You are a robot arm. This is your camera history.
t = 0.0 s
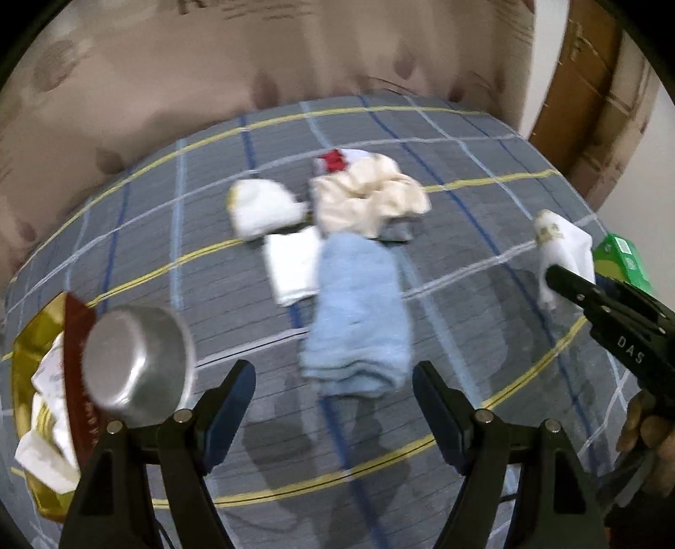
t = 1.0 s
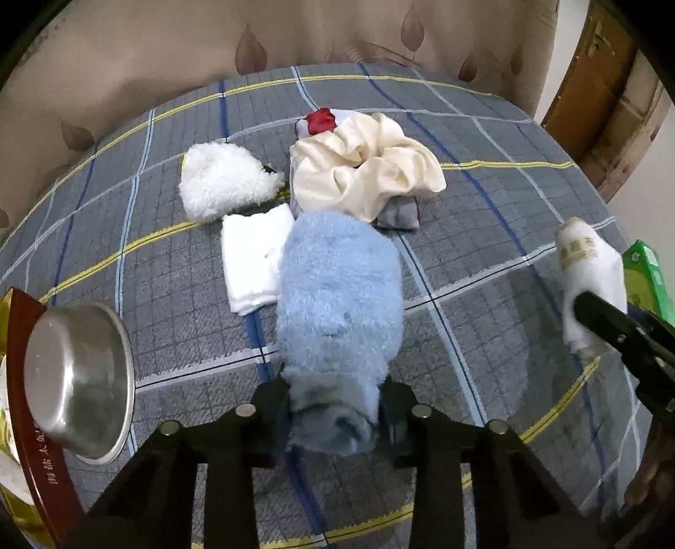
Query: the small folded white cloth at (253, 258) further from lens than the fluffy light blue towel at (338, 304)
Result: Yep.
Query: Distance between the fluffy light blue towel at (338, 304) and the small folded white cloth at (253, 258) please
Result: 62 mm.
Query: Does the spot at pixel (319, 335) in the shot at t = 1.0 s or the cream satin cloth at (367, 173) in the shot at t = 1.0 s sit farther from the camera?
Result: The cream satin cloth at (367, 173) in the shot at t = 1.0 s.
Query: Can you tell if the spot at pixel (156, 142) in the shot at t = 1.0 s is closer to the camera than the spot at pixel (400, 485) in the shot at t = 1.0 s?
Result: Nope.
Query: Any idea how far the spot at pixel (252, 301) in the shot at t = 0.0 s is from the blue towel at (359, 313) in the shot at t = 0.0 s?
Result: 90 mm.
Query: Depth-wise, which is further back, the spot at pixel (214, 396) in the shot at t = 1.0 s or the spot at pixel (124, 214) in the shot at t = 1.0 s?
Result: The spot at pixel (124, 214) in the shot at t = 1.0 s.
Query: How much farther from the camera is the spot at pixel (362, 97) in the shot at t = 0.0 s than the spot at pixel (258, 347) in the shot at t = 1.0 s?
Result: 236 mm.
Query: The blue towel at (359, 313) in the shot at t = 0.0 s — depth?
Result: 169 mm.
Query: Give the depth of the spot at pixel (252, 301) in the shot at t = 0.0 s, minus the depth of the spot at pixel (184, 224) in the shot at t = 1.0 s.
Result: 35 mm.
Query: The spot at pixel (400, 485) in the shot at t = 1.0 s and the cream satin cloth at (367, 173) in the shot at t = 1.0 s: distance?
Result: 164 mm.
